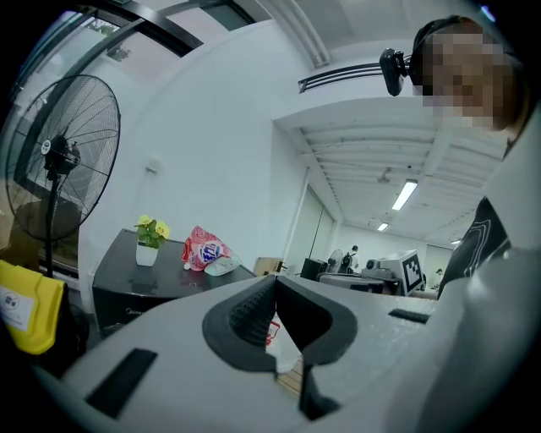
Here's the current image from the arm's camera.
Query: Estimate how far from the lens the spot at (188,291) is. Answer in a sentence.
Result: The spot at (188,291) is at a depth of 28.7 centimetres.
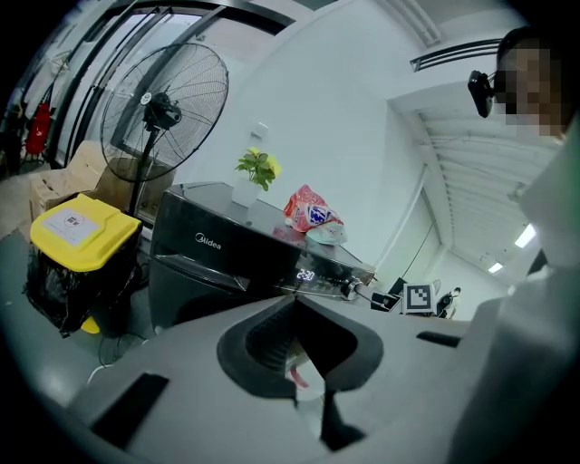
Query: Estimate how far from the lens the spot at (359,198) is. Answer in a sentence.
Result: The spot at (359,198) is at a depth of 121.8 centimetres.
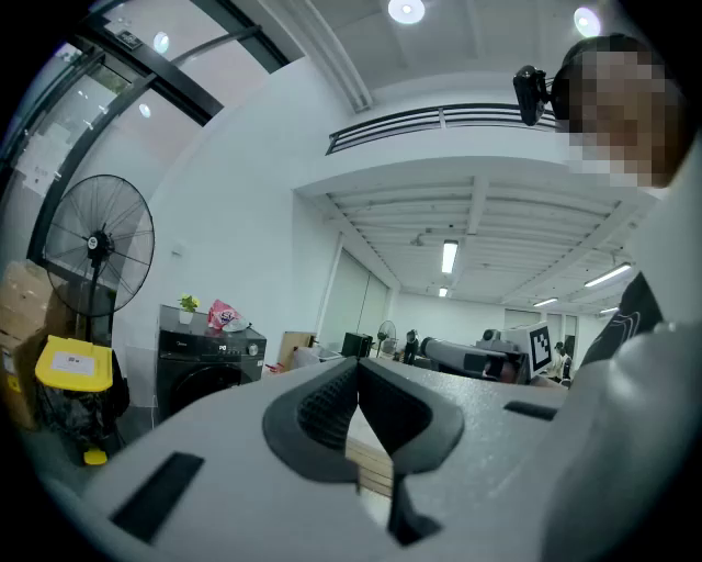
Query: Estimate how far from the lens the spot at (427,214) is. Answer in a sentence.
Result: The spot at (427,214) is at a depth of 208.5 centimetres.
